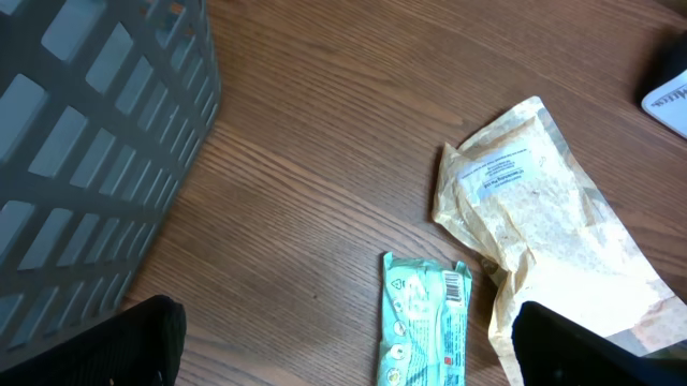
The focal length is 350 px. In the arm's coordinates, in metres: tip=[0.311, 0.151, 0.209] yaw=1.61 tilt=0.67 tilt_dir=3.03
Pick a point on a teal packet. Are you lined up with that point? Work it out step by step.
Teal packet: pixel (425, 296)
Going straight down, the gripper lands at: (313, 281)
Offset right in the image ≈ 0.094 m
Offset up in the image ≈ -0.011 m
Image right, in the arm's axes = (cos(yaw), sin(yaw)) = (cos(1.61), sin(1.61)) = (-0.039, 0.999)
Image up, in the arm's axes = (-sin(yaw), cos(yaw)) = (-0.999, -0.039)
Move = offset right × image right + offset up × image up = 0.094 × (-0.039, 0.999) + (-0.011) × (-0.999, -0.039) = (0.007, 0.094) m
Target = tip + move = (0.311, 0.151) + (0.007, 0.094) = (0.318, 0.245) m
Distance to move = √(0.007² + 0.094²) = 0.094 m
Lined up (within 0.02 m)? 0.094 ≥ 0.02, so no
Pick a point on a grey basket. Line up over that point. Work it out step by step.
Grey basket: pixel (111, 76)
Going straight down, the gripper lands at: (313, 281)
Offset right in the image ≈ -0.091 m
Offset up in the image ≈ 0.088 m
Image right, in the arm's axes = (cos(yaw), sin(yaw)) = (cos(1.61), sin(1.61)) = (-0.039, 0.999)
Image up, in the arm's axes = (-sin(yaw), cos(yaw)) = (-0.999, -0.039)
Move = offset right × image right + offset up × image up = -0.091 × (-0.039, 0.999) + 0.088 × (-0.999, -0.039) = (-0.084, -0.094) m
Target = tip + move = (0.311, 0.151) + (-0.084, -0.094) = (0.227, 0.057) m
Distance to move = √((-0.084)² + (-0.094)²) = 0.126 m
Lined up already (within 0.02 m)? 0.126 ≥ 0.02, so no
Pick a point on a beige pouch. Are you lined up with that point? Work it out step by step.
Beige pouch: pixel (521, 205)
Going straight down, the gripper lands at: (313, 281)
Offset right in the image ≈ 0.170 m
Offset up in the image ≈ 0.065 m
Image right, in the arm's axes = (cos(yaw), sin(yaw)) = (cos(1.61), sin(1.61)) = (-0.039, 0.999)
Image up, in the arm's axes = (-sin(yaw), cos(yaw)) = (-0.999, -0.039)
Move = offset right × image right + offset up × image up = 0.170 × (-0.039, 0.999) + 0.065 × (-0.999, -0.039) = (-0.072, 0.167) m
Target = tip + move = (0.311, 0.151) + (-0.072, 0.167) = (0.239, 0.318) m
Distance to move = √((-0.072)² + 0.167²) = 0.182 m
Lined up (within 0.02 m)? 0.182 ≥ 0.02, so no
